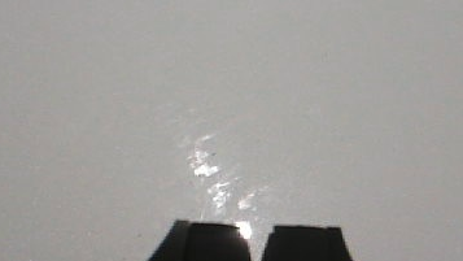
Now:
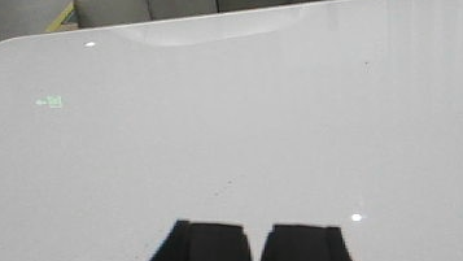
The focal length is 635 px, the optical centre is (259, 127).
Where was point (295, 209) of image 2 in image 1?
[294, 204]
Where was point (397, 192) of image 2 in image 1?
[411, 180]
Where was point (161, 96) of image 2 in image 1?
out of view
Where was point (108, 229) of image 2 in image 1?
[82, 226]
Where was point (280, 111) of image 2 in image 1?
[271, 23]
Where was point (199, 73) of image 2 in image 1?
out of view
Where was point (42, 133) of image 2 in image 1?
out of view
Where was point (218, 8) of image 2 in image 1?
out of view
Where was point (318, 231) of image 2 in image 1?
on the gripper
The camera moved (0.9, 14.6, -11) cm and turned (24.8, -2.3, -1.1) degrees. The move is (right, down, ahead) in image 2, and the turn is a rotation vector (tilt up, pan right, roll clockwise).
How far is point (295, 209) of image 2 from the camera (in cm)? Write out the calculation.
In image 1: (294, 204)
Lens distortion: small
Without the rotation = (294, 204) rotated by (-24.8, 2.3, 1.1) degrees = (323, 521)
Parallax in y = 521 - 209 = 312 px
Pixels from centre = 521 - 127 = 394 px
Depth = (focal length × move down - pixels from centre × move ahead) / parallax = (635 × 14.6 - 394 × (-11)) / 312 = (9271 - (-4334)) / 312 = 13605 / 312 = 43.6 cm
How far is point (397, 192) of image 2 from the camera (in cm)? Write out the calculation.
In image 1: (411, 180)
Lens distortion: small
Without the rotation = (411, 180) rotated by (-24.8, 2.3, 1.1) degrees = (459, 494)
Parallax in y = 494 - 192 = 302 px
Pixels from centre = 494 - 127 = 367 px
Depth = (focal length × move down - pixels from centre × move ahead) / parallax = (635 × 14.6 - 367 × (-11)) / 302 = (9271 - (-4037)) / 302 = 13308 / 302 = 44.1 cm
